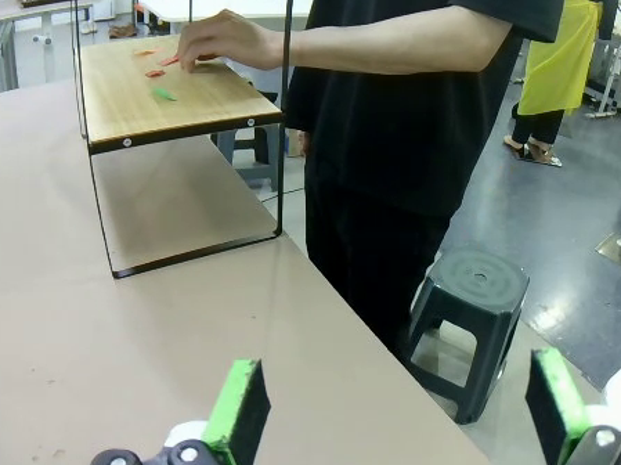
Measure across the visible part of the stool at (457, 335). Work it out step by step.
Actual span ≈ 43.1 cm
Edge pixels: (437, 393), (487, 255)
Apparent span = √((487 − 437)² + (393 − 255)²) = 147 px
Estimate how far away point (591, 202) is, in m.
2.802
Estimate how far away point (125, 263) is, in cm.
51.6
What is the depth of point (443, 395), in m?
1.399
